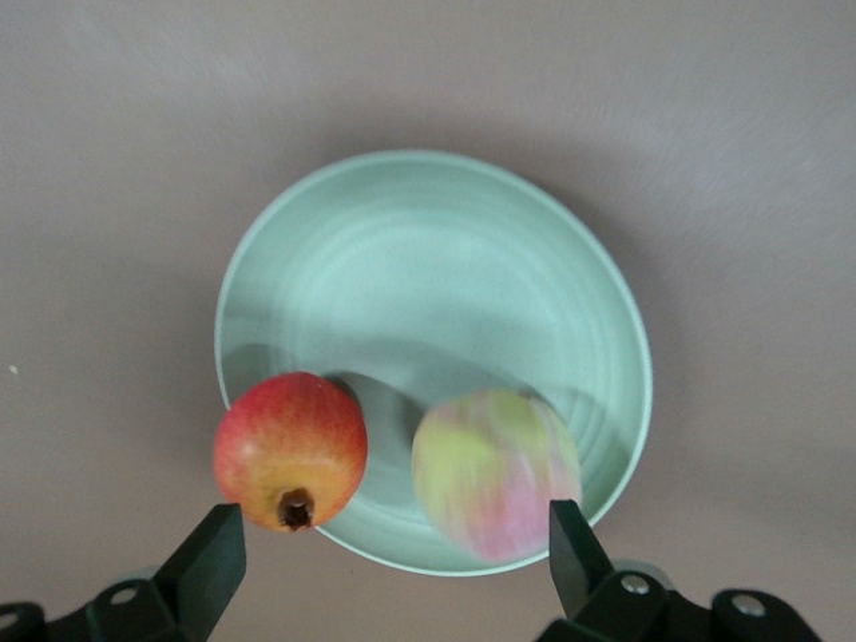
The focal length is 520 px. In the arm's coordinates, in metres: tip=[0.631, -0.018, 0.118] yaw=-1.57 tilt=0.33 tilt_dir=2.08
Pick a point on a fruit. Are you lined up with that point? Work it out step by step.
Fruit: at (292, 440)
Spot straight below the gripper: (471, 378)
Error right in the picture ≈ -0.071 m
Error up in the picture ≈ -0.014 m
Picture right, in the arm's axes = (cos(yaw), sin(yaw)) = (cos(-1.57), sin(-1.57)) = (0.001, -1.000)
Picture up, in the arm's axes = (-sin(yaw), cos(yaw)) = (1.000, 0.001)
Move = error right × picture right + error up × picture up = -0.071 × (0.001, -1.000) + (-0.014) × (1.000, 0.001) = (-0.014, 0.071) m
Goal = tip + move = (0.631, -0.018) + (-0.014, 0.071) = (0.617, 0.053) m
Length of the move = √((-0.014)² + 0.071²) = 0.072 m
Lined up (within 0.02 m)? 0.072 ≥ 0.02, so no
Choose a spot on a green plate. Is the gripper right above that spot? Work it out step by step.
Green plate: at (420, 277)
Spot straight below the gripper: (471, 378)
Error right in the picture ≈ -0.027 m
Error up in the picture ≈ 0.052 m
Picture right, in the arm's axes = (cos(yaw), sin(yaw)) = (cos(-1.57), sin(-1.57)) = (0.001, -1.000)
Picture up, in the arm's axes = (-sin(yaw), cos(yaw)) = (1.000, 0.001)
Move = error right × picture right + error up × picture up = -0.027 × (0.001, -1.000) + 0.052 × (1.000, 0.001) = (0.052, 0.027) m
Goal = tip + move = (0.631, -0.018) + (0.052, 0.027) = (0.683, 0.009) m
Length of the move = √(0.052² + 0.027²) = 0.059 m
Lined up (within 0.02 m)? 0.059 ≥ 0.02, so no
